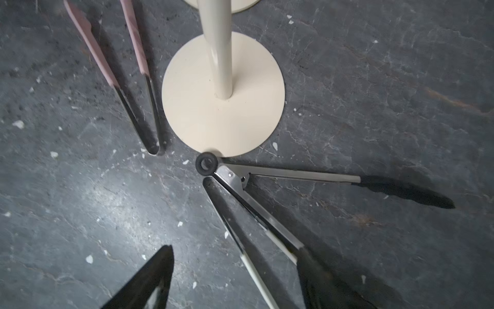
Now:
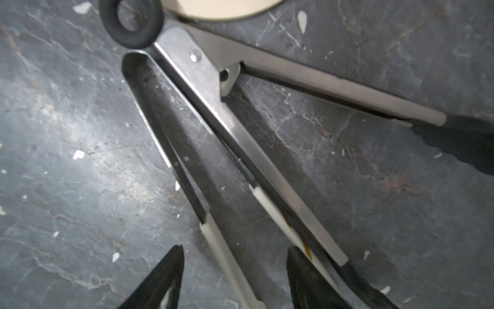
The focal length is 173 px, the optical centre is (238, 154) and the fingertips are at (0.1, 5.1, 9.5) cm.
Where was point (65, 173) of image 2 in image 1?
[173, 234]
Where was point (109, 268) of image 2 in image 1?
[190, 293]
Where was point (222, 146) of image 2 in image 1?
[246, 210]
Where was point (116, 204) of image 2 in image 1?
[195, 249]
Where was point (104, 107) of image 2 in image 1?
[192, 199]
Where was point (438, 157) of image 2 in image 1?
[386, 198]
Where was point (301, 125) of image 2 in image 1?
[287, 192]
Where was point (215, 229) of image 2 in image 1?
[248, 260]
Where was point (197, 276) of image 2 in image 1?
[242, 300]
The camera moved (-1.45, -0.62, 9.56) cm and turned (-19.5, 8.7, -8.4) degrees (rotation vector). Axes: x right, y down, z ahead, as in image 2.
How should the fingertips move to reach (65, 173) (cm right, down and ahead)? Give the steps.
Same point in image 1: (173, 234)
Lens distortion: small
Corrected for the turn = (173, 234) rotated by (19.5, -8.7, 8.4) degrees = (141, 162)
Parallax in x = 141 − 65 = 76 px
Pixels from centre = 141 − 238 = -97 px
Depth = (focal length × move right − pixels from centre × move ahead) / parallax = (173 × (-1.45) − (-97) × 9.56) / 76 = (-250.85 − (-927.32)) / 76 = 676.47 / 76 = 8.9 cm
Right of the camera = (x − centre x) × depth / focal length = (65 − 238) × 8.9 / 173 = -8.9 cm
Down from the camera = (y − centre y) × depth / focal length = (173 − 154) × 8.9 / 173 = 1.0 cm
From the fingertips = (right, down, depth) − fingertips = (-8.9, 1.0, 8.9) − (0.1, 5.1, 9.5) = (-9.0, -4.1, -0.6) cm
Between the fingers? no
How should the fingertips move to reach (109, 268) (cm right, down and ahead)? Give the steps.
Same point in image 1: (190, 293)
Lens distortion: small, but non-square pixels can throw off triangulation
Estimated depth ≈ 10.3 cm
Right of the camera ≈ -7.7 cm
Down from the camera ≈ 6.4 cm
From the fingertips = (right, down, depth) − fingertips = (-7.7, 6.4, 10.3) − (0.1, 5.1, 9.5) = (-7.8, 1.3, 0.8) cm
Between the fingers? no
